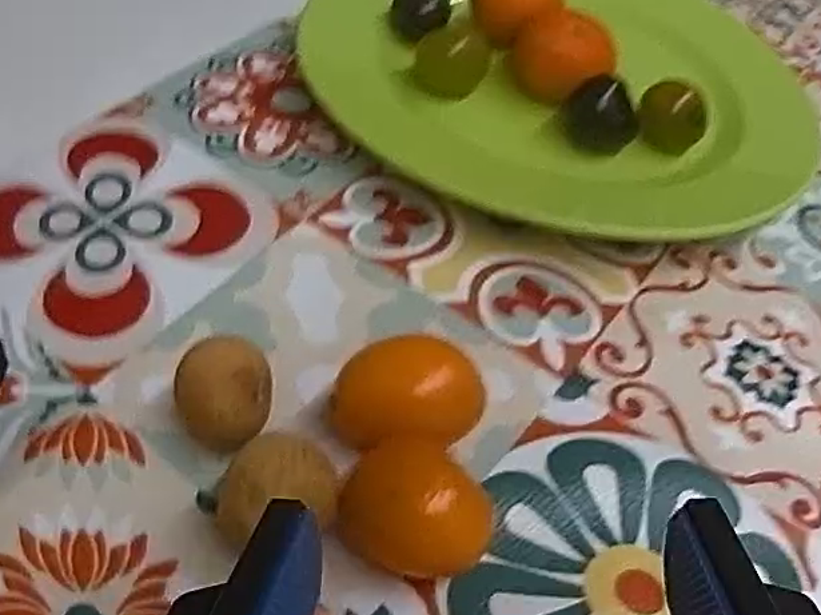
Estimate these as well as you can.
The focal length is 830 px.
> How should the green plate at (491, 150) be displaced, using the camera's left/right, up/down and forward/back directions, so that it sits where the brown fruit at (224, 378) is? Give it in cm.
Left: 6.4 centimeters, then down: 7.2 centimeters, then back: 10.5 centimeters.
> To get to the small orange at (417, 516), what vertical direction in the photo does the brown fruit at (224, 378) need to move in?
Down.
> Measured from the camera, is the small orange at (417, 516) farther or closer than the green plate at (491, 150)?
Closer.
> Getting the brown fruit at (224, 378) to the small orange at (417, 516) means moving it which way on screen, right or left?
Right.
